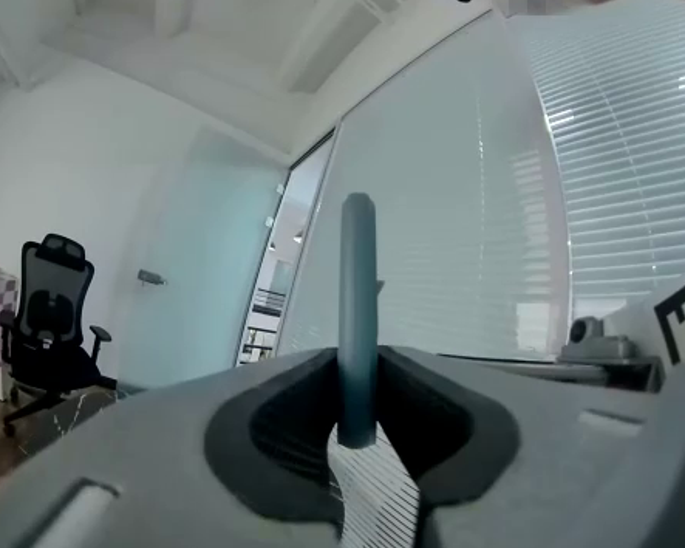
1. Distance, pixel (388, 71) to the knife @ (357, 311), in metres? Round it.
~1.45 metres
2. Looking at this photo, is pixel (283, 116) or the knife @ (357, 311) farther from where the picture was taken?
pixel (283, 116)
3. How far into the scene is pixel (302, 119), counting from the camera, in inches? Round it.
~92 inches
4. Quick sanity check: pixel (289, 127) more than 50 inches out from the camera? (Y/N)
Y
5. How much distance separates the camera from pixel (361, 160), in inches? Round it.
~40 inches
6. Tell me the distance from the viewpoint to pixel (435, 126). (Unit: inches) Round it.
~26 inches
